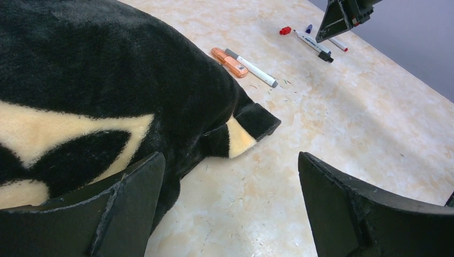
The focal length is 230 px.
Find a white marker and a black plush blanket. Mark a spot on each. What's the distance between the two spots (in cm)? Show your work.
White marker: pixel (269, 80), depth ≈ 42.3 cm
Black plush blanket: pixel (117, 93), depth ≈ 13.6 cm
Offset across the image ≈ 15.3 cm
Depth offset = 42.3 - 13.6 = 28.7 cm
Total distance = sqrt(offset across the image^2 + depth offset^2) = sqrt(15.3^2 + 28.7^2) = 32.5 cm
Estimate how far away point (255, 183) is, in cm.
30.1
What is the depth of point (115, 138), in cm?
13.4
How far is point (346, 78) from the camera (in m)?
0.496
